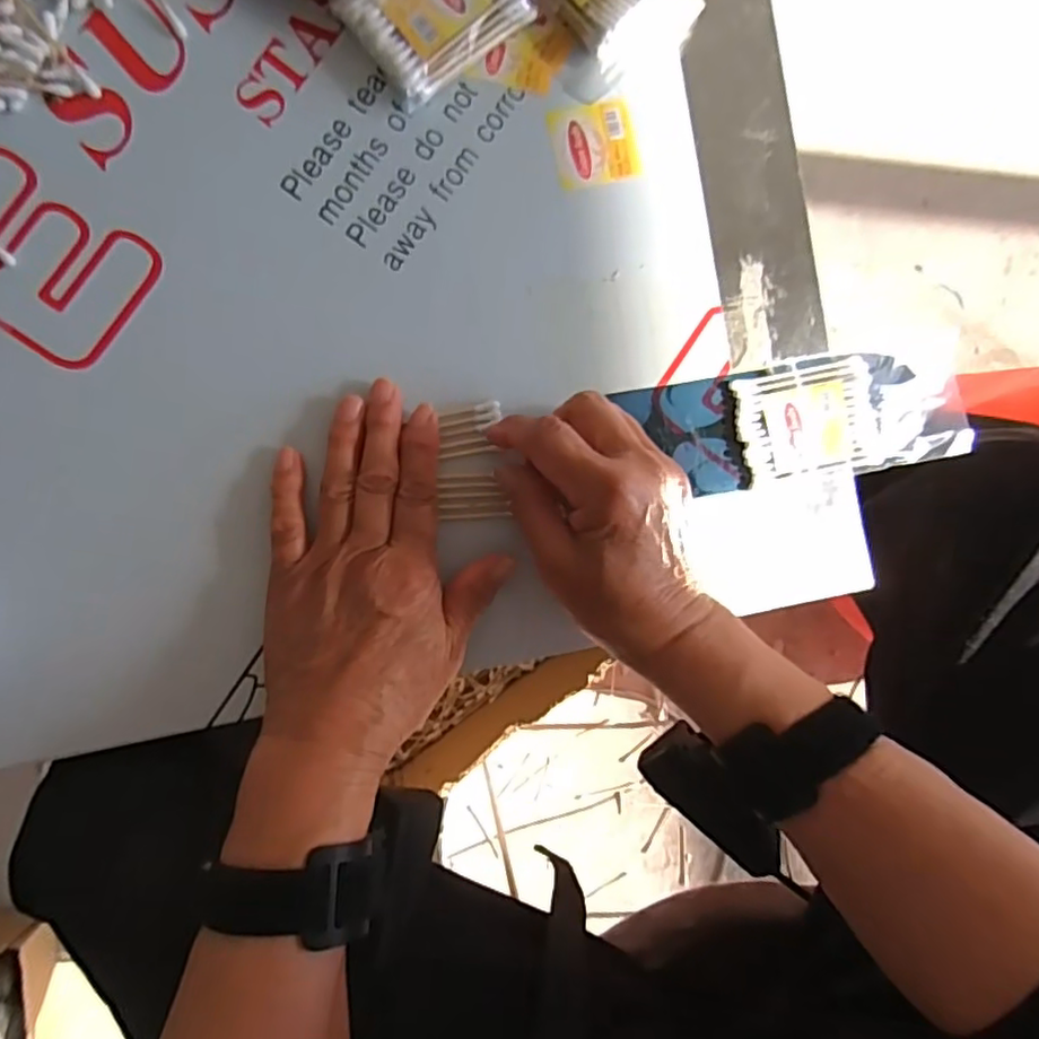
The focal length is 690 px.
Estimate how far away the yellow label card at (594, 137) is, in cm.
34.5
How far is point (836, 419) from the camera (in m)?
0.361
